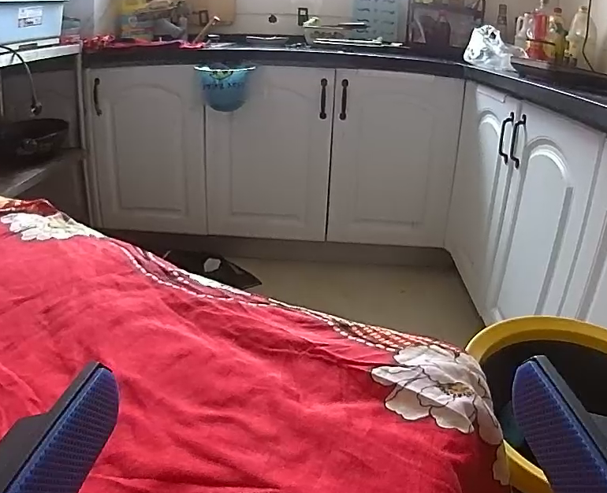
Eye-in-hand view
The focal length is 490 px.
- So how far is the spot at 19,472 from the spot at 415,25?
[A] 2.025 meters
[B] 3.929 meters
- [A] 2.025 meters
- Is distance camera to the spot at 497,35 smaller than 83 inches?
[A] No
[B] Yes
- [B] Yes
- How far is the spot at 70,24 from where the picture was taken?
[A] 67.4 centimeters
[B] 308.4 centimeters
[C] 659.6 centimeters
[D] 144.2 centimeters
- [D] 144.2 centimeters
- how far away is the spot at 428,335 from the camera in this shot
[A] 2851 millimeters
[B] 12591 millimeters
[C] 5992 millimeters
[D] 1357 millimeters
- [D] 1357 millimeters
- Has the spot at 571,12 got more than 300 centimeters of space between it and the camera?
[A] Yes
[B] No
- [B] No
